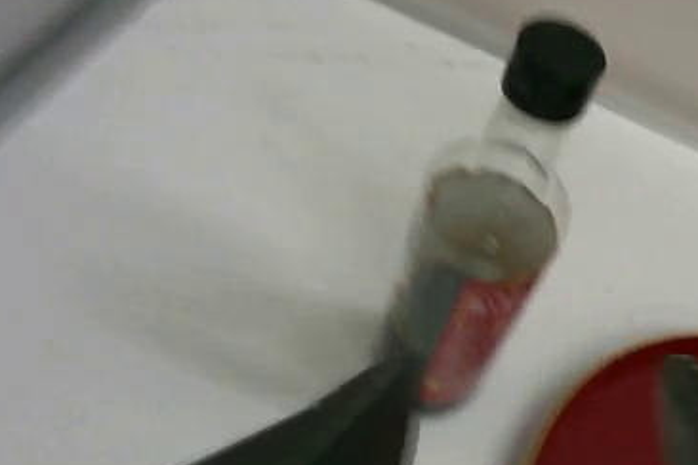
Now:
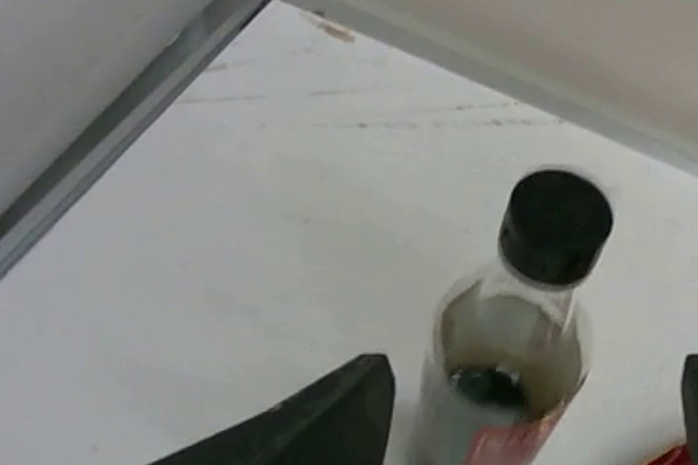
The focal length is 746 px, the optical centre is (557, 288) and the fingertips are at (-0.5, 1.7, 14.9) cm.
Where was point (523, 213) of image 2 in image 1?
[529, 55]
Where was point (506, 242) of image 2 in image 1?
[508, 84]
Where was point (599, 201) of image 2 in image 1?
[595, 46]
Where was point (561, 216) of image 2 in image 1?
[563, 56]
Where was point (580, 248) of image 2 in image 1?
[579, 80]
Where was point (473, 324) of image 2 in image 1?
[458, 198]
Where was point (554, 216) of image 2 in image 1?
[556, 54]
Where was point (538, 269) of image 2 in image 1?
[540, 103]
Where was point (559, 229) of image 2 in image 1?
[561, 64]
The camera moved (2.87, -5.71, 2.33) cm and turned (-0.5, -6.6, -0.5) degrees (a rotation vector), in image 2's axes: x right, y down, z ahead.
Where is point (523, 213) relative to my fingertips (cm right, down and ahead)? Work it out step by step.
Match in image 1: (529, 55)
Lens distortion: small
Without the rotation = (529, 55) rotated by (0.5, 6.6, 0.5) degrees = (617, 47)
Disparity in y = 47 - 213 = -166 px
Pixels from centre = 47 - 288 = -241 px
Depth = (focal length * move down - pixels from centre * move ahead) / disparity = (746 * (-5.71) - (-241) * 2.33) / (-166) = (-4259.66 - (-561.53)) / (-166) = -3698.13 / (-166) = 22.3 cm
Right of the camera = (x - centre x) * depth / focal length = (523 - 557) * 22.3 / 746 = -1.0 cm
Down from the camera = (y - centre y) * depth / focal length = (213 - 288) * 22.3 / 746 = -2.2 cm
From the fingertips = (right, down, depth) - fingertips = (-1.0, -2.2, 22.3) - (-0.5, 1.7, 14.9) = (-0.5, -3.9, 7.4) cm
Between the fingers? no
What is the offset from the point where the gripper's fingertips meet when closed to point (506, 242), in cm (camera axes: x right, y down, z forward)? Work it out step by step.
Match in image 1: (508, 84)
Lens distortion: small
Without the rotation = (508, 84) rotated by (0.5, 6.6, 0.5) degrees = (596, 77)
Disparity in y = 77 - 242 = -165 px
Pixels from centre = 77 - 288 = -211 px
Depth = (focal length * move down - pixels from centre * move ahead) / disparity = (746 * (-5.71) - (-211) * 2.33) / (-165) = (-4259.66 - (-491.63)) / (-165) = -3768.03 / (-165) = 22.8 cm
Right of the camera = (x - centre x) * depth / focal length = (506 - 557) * 22.8 / 746 = -1.6 cm
Down from the camera = (y - centre y) * depth / focal length = (242 - 288) * 22.8 / 746 = -1.4 cm
From the fingertips = (right, down, depth) - fingertips = (-1.6, -1.4, 22.8) - (-0.5, 1.7, 14.9) = (-1.1, -3.1, 7.9) cm
Between the fingers? no
